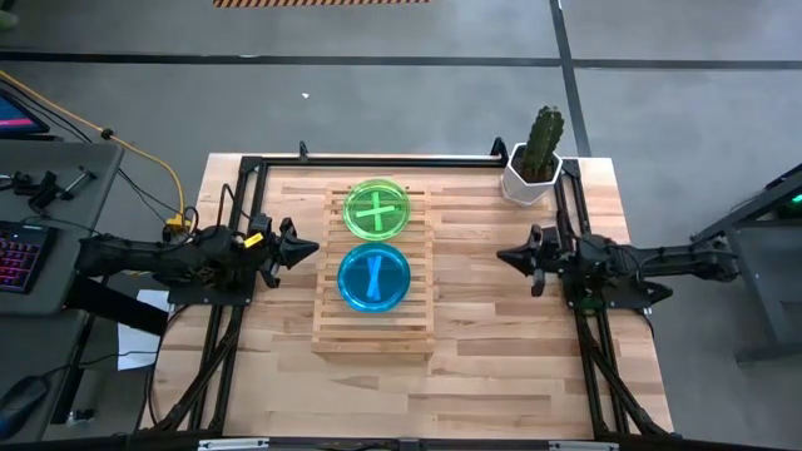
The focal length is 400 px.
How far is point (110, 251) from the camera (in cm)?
81.7
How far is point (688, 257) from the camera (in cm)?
83.3
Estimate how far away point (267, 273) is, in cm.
77.1
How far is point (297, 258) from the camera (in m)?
0.847
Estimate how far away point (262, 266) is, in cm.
77.3
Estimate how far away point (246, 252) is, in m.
0.831
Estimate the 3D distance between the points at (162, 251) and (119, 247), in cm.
8.1
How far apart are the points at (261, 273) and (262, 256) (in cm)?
7.1
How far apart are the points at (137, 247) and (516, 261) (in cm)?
81.6
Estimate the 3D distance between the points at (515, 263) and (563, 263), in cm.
10.0
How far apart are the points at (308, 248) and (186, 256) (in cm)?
26.4
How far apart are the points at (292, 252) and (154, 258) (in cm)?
28.8
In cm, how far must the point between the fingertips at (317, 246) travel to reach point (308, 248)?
1.9
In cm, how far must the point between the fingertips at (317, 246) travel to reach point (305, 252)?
2.9
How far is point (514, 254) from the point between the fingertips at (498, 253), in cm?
3.7
